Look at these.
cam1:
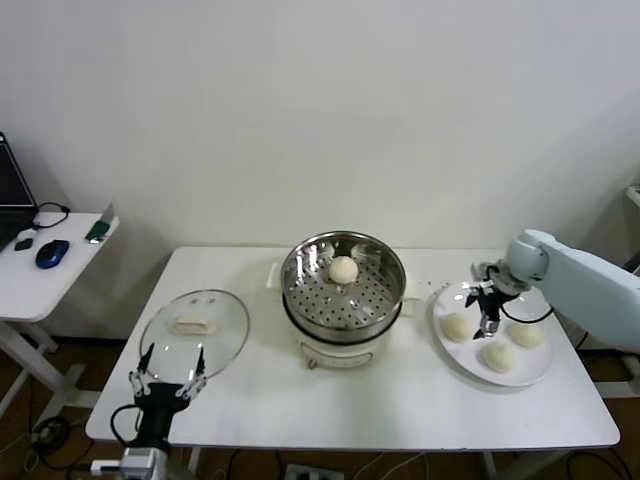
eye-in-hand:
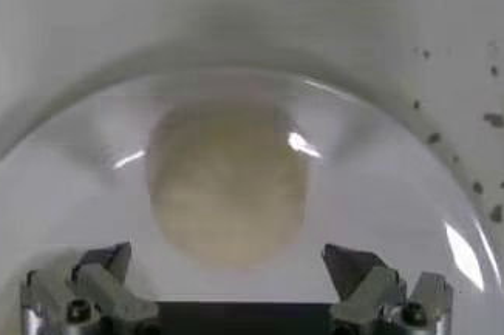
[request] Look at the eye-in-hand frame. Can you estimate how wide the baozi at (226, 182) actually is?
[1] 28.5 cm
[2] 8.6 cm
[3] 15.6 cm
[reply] 2
